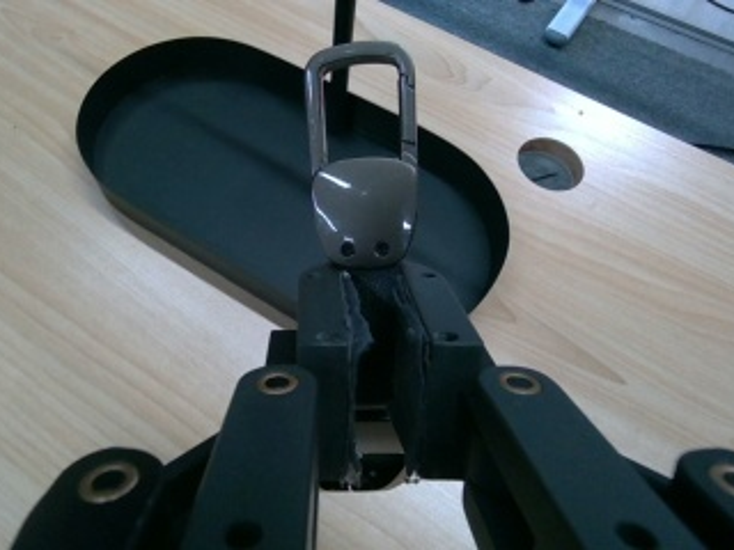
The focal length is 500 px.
**What's the 3D distance the metal clip at (363, 173) to the point at (83, 276)? Round it.**
26 centimeters.

**how about the point at (297, 175), is it farther than 50 centimeters from the camera
Answer yes or no.**
No.

**Roughly how far is the point at (241, 436) from the point at (700, 207) in the actual scene? Round it.**
42 centimeters.

**Find the depth of the point at (361, 305). Round it.**
10 centimeters.

**How much further from the camera does the point at (352, 81) appear to be than the point at (83, 276)? Round it.**
11 centimeters.

